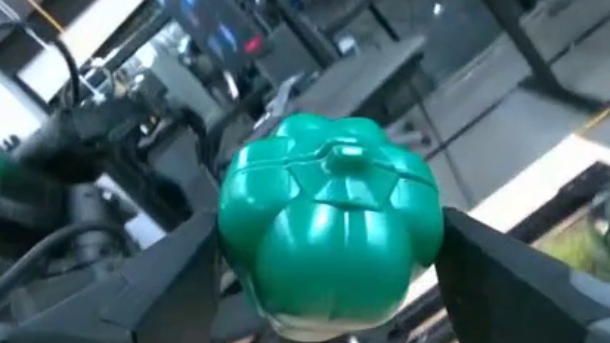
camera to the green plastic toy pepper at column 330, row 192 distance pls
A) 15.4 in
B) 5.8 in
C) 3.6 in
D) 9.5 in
C)
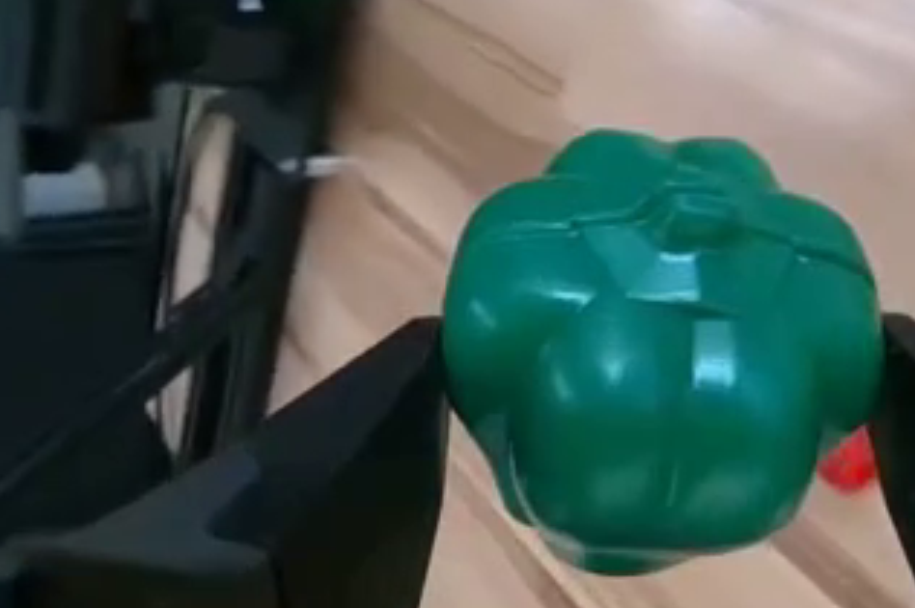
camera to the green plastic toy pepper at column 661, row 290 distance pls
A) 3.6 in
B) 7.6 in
A)
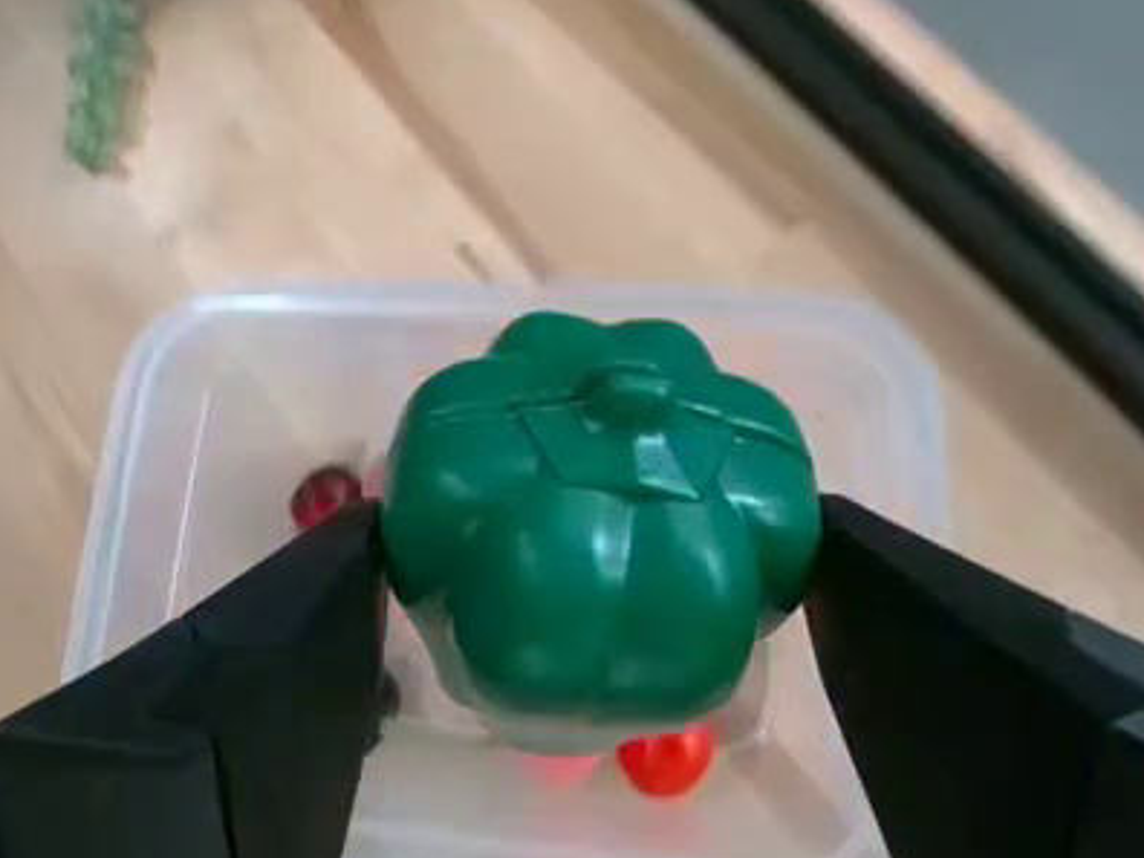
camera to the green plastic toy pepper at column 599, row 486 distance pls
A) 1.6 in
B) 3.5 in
B)
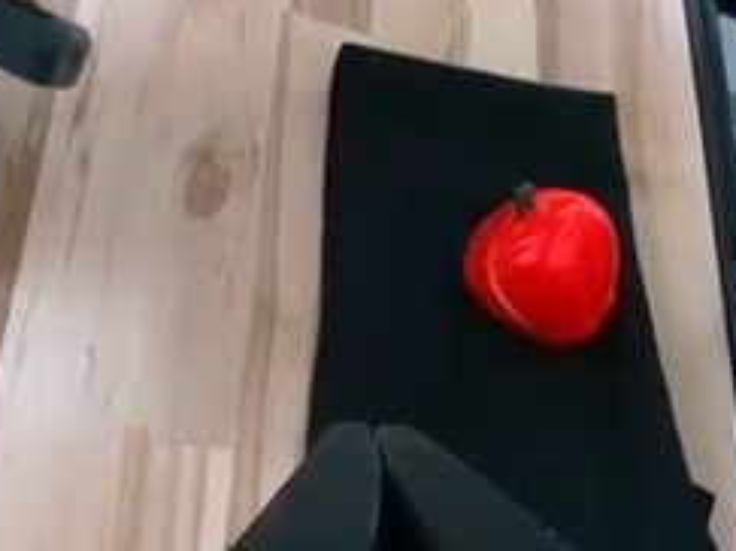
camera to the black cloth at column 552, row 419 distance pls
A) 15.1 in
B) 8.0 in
A)
